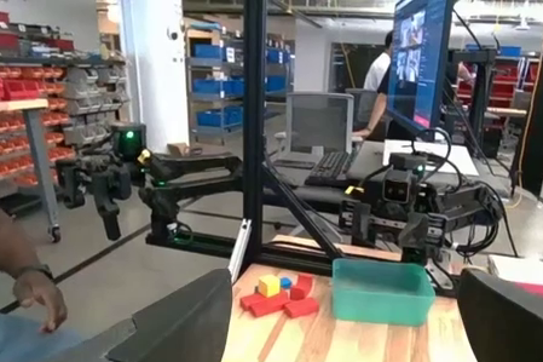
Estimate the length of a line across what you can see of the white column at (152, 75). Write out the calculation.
Physical span ≈ 47.2 cm
Edges: (130, 77), (185, 73)
Span in the image = √((185 - 130)² + (77 - 73)²) = 55 px
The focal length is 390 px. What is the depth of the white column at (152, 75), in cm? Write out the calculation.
Depth = focal length × physical span / span in the image = 390 × 47.2 / 55 = 334.7 cm
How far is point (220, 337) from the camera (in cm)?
9.5
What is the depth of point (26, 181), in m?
2.820
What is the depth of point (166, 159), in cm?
87.6
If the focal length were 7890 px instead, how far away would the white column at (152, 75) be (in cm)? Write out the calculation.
Depth = focal length × physical span / span in the image = 7890 × 47.2 / 55 = 6771.1 cm
